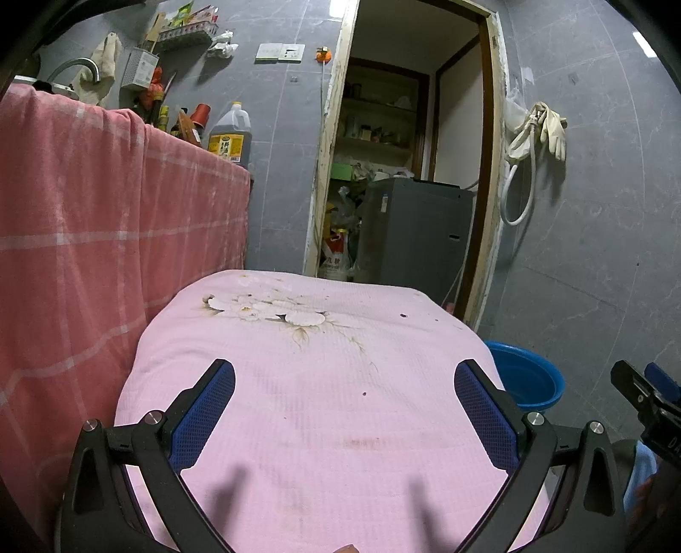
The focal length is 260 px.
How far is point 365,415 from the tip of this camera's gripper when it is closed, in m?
0.09

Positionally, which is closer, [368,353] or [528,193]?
[368,353]

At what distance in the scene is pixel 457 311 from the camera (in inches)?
44.33

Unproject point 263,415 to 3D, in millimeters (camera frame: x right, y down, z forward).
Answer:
(-59, 98, 175)

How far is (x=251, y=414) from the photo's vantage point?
0.565 feet

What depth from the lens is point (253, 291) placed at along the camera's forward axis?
0.41 meters

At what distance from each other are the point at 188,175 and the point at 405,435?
1.463 ft

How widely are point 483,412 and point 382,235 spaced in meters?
1.28

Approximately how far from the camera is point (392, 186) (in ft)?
3.93

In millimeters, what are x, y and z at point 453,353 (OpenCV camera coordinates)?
(136, 82, 290)

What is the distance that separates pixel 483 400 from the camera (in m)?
0.08

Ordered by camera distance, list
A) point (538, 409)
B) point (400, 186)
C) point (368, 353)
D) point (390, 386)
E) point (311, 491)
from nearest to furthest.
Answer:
point (311, 491), point (390, 386), point (368, 353), point (538, 409), point (400, 186)

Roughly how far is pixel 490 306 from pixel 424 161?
4.706 ft

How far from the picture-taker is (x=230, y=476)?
4.62 inches

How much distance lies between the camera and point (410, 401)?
8.13 inches

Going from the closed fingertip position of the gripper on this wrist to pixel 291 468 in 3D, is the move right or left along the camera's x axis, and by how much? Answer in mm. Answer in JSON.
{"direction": "left", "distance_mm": 32}

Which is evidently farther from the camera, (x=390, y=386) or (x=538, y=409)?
(x=538, y=409)

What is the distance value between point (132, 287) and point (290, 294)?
262 millimetres

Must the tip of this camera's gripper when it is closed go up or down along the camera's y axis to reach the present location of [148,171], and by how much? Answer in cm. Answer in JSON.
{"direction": "up", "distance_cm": 17.7}

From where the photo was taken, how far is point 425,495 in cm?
12.1

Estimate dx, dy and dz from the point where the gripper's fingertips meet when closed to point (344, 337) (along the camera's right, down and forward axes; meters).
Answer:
(0.003, 0.023, 0.158)

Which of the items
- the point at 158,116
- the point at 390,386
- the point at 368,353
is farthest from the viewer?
the point at 158,116

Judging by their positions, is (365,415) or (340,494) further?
(365,415)

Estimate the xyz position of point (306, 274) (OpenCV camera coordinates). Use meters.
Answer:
(-0.124, -0.040, 0.911)

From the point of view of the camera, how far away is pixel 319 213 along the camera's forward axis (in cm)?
85.7

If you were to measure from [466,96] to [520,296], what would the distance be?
1.37 meters

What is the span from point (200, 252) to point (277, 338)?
303mm
